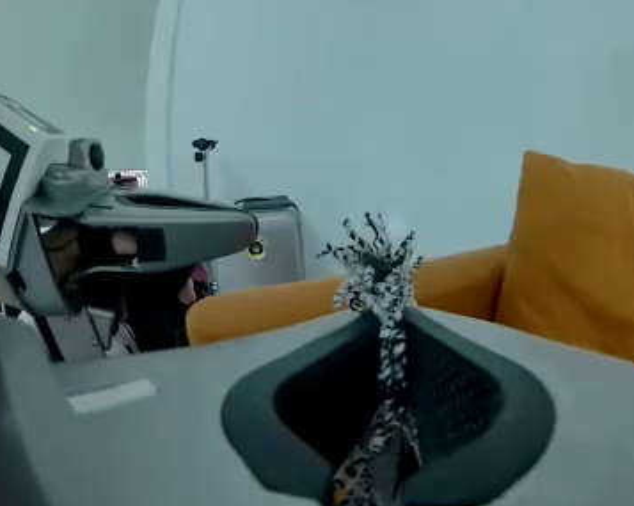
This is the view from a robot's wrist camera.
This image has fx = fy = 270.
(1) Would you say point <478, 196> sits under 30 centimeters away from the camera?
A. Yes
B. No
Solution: B
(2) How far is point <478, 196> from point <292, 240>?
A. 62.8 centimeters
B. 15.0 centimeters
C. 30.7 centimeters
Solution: A
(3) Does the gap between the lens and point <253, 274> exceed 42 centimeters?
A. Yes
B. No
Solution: A
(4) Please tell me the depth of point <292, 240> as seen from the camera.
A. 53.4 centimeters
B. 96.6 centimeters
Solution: B
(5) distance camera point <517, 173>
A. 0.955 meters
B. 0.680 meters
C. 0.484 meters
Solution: C
